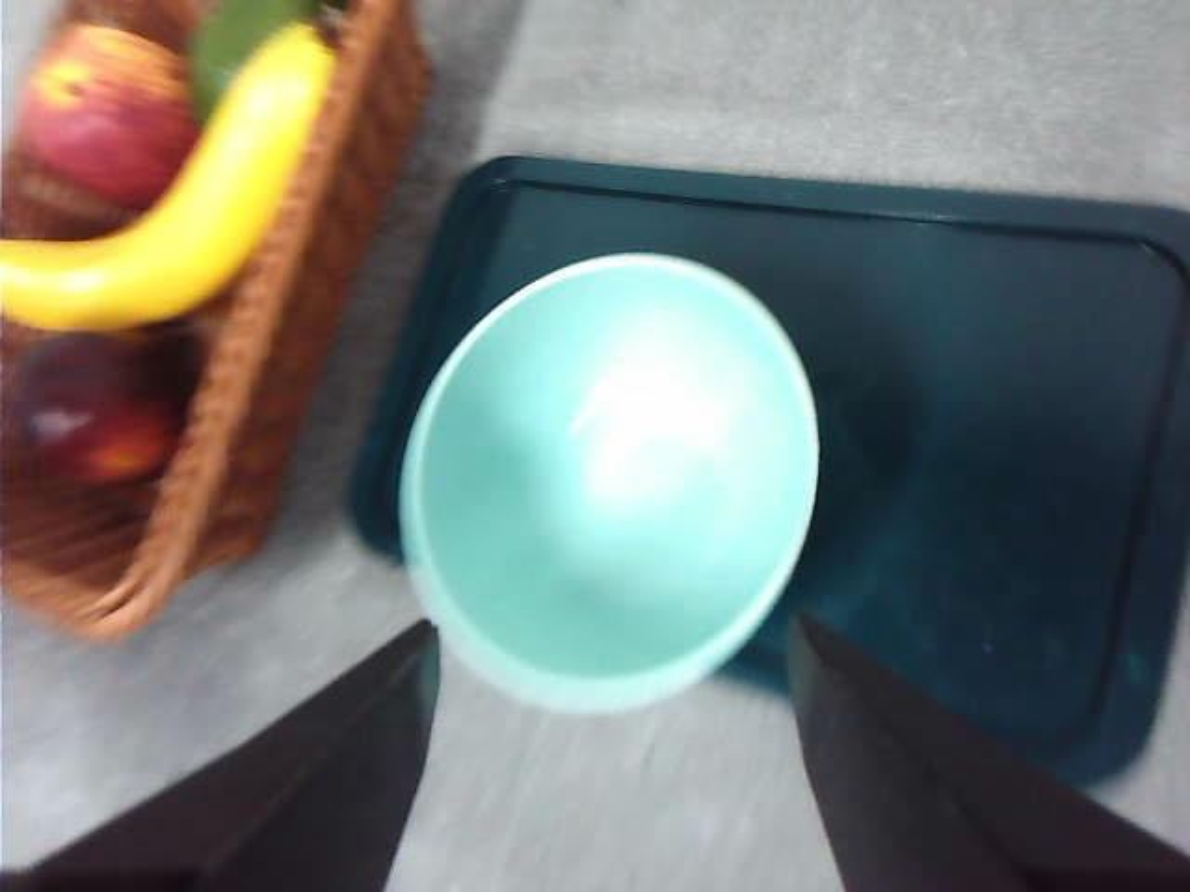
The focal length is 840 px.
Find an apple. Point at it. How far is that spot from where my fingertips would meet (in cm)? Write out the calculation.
Where the fingertips would meet: at (616, 644), depth ≈ 12.3 cm
Apple: at (110, 118), depth ≈ 33.4 cm
Ahead = object depth − fingertip depth = 33.4 − 12.3 = 21.1 cm
Right of the fingertips ≈ -19.9 cm
Down from the fingertips ≈ -15.9 cm
Straight-line distance = √(ahead² + right² + down²) = √(21.1² + (-19.9)² + (-15.9)²) = 33.1 cm
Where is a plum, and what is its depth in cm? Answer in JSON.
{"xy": [84, 411], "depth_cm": 30.8}
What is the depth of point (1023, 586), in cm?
23.1
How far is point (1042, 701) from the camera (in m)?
0.222
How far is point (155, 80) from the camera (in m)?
0.337
